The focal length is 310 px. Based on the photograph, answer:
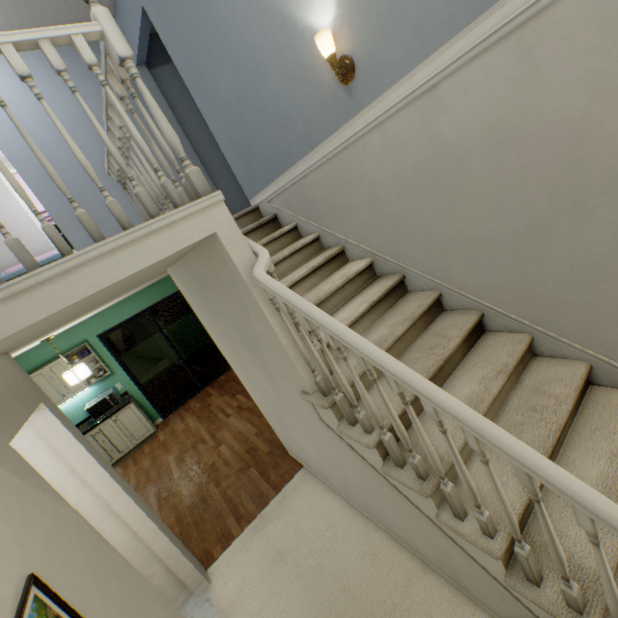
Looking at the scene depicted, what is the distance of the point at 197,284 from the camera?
2.43 meters

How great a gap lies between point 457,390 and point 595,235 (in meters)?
1.03

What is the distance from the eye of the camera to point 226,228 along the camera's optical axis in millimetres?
1597

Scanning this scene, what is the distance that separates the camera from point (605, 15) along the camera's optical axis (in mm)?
1103

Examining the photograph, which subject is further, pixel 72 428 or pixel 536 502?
pixel 72 428

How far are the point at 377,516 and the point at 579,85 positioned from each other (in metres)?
2.77

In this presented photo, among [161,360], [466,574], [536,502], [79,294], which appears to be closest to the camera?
[536,502]

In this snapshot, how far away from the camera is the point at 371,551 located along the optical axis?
2314 millimetres

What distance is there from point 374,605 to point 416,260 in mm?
2351

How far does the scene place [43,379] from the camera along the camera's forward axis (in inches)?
206

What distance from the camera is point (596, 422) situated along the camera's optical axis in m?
1.66

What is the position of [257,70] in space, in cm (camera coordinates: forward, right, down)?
(240, -40, -186)

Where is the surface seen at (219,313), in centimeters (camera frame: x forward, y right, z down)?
(242, -70, 3)

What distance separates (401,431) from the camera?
1.37 meters

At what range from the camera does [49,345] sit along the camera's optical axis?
551 centimetres

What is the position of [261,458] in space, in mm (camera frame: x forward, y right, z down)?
(3879, -600, 1873)

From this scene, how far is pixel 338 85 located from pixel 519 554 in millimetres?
2591

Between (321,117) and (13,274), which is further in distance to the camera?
(13,274)

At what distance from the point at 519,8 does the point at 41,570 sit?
9.15 feet

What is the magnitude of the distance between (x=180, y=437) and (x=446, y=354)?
16.7 ft

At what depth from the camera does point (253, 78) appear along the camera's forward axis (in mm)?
2482

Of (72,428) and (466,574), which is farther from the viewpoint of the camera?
(72,428)

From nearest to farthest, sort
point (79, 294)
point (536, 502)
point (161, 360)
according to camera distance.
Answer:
point (536, 502), point (79, 294), point (161, 360)
